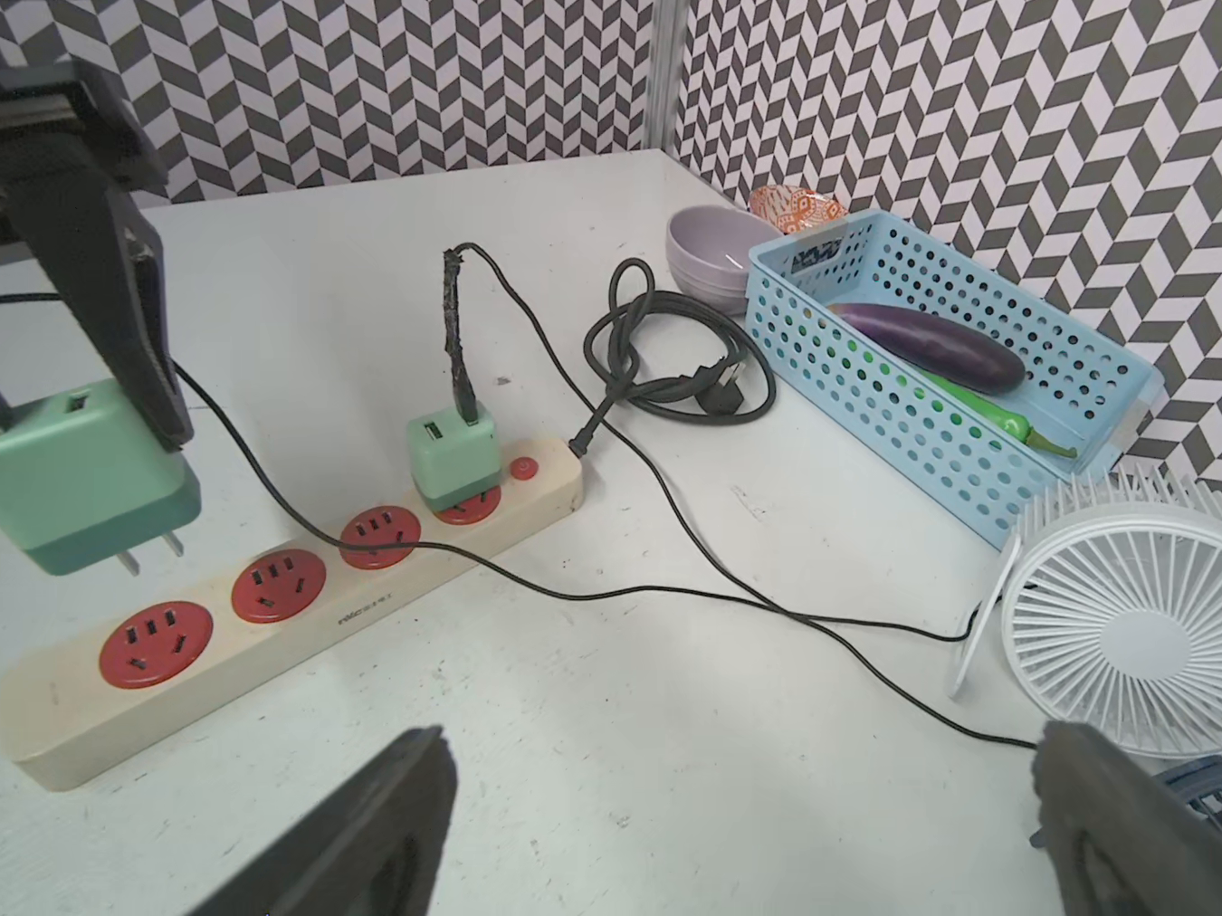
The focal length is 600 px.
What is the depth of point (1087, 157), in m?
0.475
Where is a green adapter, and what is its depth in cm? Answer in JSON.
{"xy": [70, 478], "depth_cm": 18.9}
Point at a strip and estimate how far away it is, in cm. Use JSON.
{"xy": [286, 611], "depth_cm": 28.0}
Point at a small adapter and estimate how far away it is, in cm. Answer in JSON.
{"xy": [453, 456], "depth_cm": 32.2}
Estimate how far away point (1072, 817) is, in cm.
8.3
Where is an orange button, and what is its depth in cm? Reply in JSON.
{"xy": [522, 467], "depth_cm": 36.9}
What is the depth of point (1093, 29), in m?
0.453
